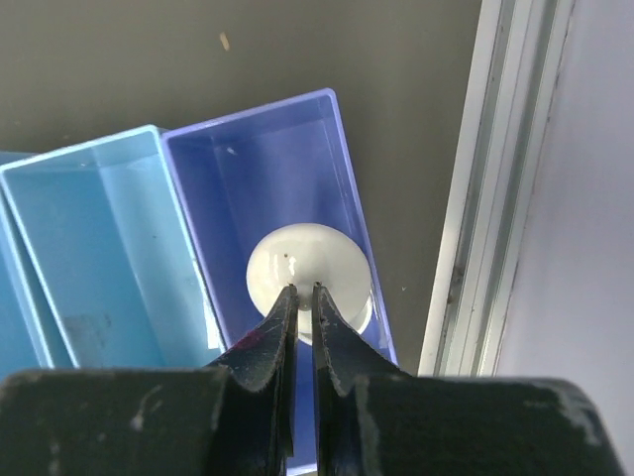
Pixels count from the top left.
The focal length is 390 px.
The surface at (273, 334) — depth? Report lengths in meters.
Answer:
Estimated at 0.094 m.
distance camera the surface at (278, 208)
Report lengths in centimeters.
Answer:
Its depth is about 23.5 cm.
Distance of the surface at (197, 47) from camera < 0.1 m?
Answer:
no
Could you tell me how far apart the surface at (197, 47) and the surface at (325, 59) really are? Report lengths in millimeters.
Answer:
approx 74 mm
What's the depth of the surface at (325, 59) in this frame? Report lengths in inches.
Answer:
That's 8.7 in.
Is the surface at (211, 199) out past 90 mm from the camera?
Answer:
yes
